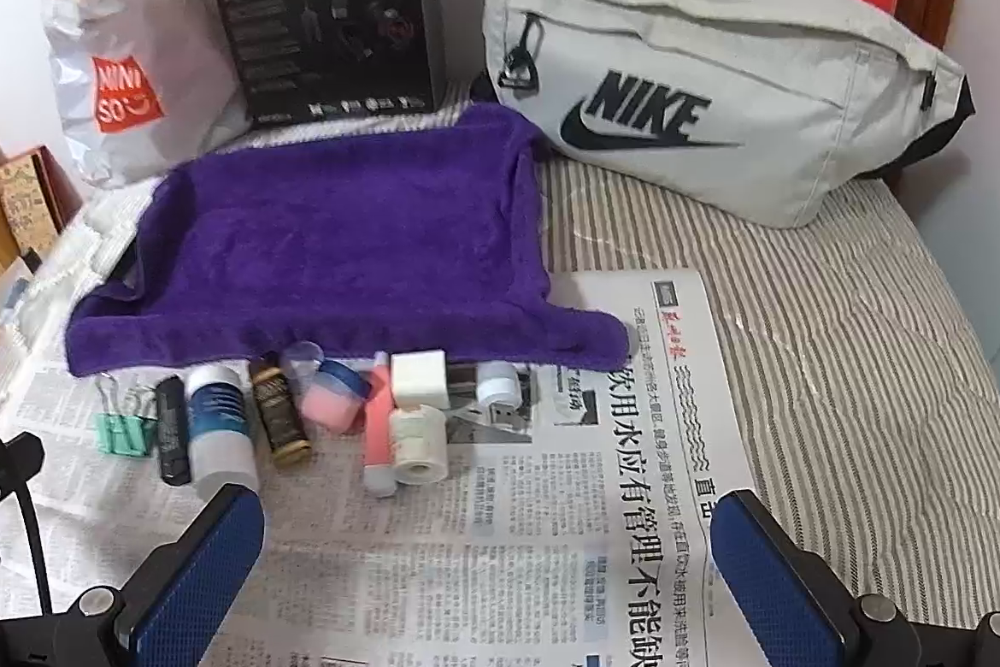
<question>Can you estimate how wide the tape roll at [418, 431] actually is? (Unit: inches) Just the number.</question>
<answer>1.0</answer>
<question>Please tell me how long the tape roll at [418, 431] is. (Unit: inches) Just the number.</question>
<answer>1.5</answer>
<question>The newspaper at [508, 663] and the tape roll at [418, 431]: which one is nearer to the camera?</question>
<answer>newspaper</answer>
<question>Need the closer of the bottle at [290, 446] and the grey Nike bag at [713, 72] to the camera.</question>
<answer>bottle</answer>
